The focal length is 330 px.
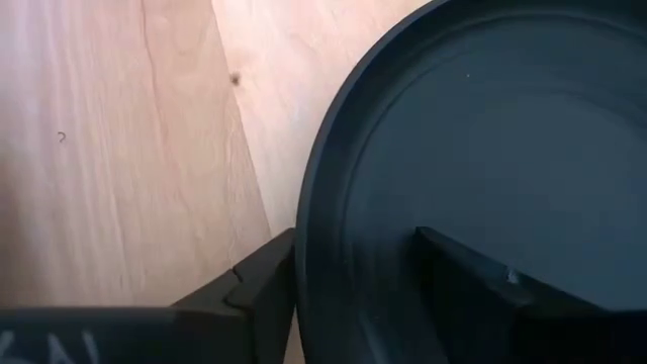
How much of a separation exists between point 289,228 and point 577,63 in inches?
4.50

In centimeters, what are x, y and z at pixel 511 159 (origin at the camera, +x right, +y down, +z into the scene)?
(6.2, -0.9, 10.8)

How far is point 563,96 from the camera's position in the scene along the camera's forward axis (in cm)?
11.2

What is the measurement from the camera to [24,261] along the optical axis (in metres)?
0.096

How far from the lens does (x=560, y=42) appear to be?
0.112m

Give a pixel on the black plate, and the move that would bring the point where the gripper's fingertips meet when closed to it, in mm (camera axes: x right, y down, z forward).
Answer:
(485, 131), offset (43, -36, -1)

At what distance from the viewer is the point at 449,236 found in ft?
0.339

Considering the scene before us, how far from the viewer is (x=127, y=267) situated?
0.325ft

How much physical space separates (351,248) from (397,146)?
0.117 ft

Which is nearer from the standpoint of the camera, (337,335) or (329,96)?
(337,335)

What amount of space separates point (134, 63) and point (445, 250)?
119mm

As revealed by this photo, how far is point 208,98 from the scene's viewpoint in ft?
0.374

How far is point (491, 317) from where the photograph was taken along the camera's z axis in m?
0.065

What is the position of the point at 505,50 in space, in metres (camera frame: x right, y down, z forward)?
(0.061, -0.046, 0.110)

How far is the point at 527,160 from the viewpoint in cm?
10.9

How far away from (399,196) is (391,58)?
4.3cm
